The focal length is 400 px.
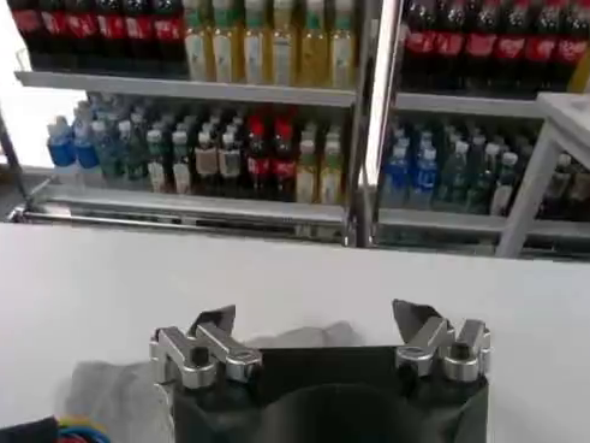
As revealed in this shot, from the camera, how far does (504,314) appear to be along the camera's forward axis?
0.928 ft

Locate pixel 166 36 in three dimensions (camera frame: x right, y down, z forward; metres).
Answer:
(-0.317, -0.454, 0.993)

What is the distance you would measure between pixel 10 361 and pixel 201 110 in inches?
45.04

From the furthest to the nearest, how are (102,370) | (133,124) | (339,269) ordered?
(133,124) > (339,269) > (102,370)

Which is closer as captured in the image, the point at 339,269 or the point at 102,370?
the point at 102,370

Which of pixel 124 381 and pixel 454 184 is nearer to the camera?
pixel 124 381

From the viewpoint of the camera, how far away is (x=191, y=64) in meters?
1.020

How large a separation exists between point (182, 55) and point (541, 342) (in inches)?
40.48

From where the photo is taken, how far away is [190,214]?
1.171 m

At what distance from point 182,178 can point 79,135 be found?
30.8 centimetres

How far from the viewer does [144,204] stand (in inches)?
46.04

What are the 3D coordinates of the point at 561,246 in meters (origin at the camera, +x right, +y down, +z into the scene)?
(0.783, 0.072, 1.131)

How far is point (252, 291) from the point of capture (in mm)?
298

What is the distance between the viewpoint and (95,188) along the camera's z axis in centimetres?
121.7

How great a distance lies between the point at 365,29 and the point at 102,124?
0.756 m

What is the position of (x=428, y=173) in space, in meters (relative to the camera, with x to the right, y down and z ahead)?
(0.365, -0.130, 1.078)

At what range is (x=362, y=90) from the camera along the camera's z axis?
2.933 ft

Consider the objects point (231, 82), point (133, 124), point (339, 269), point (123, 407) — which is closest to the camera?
point (123, 407)

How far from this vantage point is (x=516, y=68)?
0.953 metres

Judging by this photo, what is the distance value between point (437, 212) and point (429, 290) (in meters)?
0.898

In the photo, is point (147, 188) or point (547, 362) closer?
point (547, 362)

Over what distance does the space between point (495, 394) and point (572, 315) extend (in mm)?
106

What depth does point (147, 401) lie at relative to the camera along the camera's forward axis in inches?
8.77
